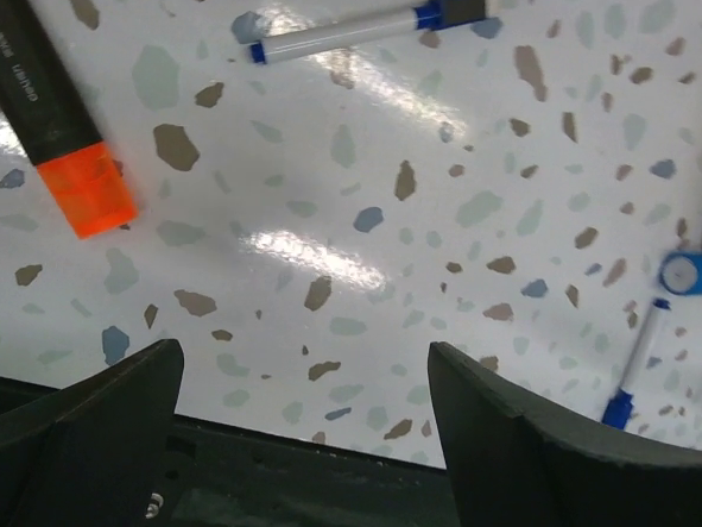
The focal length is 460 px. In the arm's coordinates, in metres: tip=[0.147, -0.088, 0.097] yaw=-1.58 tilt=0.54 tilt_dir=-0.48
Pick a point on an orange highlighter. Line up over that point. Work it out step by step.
Orange highlighter: pixel (4, 35)
Where the gripper would land: (262, 263)
Error right in the picture: about -0.087 m
Error up in the picture: about 0.095 m
Picture right, in the arm's axes = (cos(yaw), sin(yaw)) = (cos(-1.58), sin(-1.58)) = (-0.009, -1.000)
Picture up, in the arm's axes = (-sin(yaw), cos(yaw)) = (1.000, -0.009)
Move = error right * picture right + error up * picture up = -0.087 * (-0.009, -1.000) + 0.095 * (1.000, -0.009) = (0.096, 0.086) m
Goal = tip + move = (0.147, -0.088) + (0.096, 0.086) = (0.243, -0.002) m
Length of the move = sqrt(0.096^2 + 0.086^2) = 0.129 m
Lined up before the move (within 0.02 m)? 0.129 >= 0.02, so no
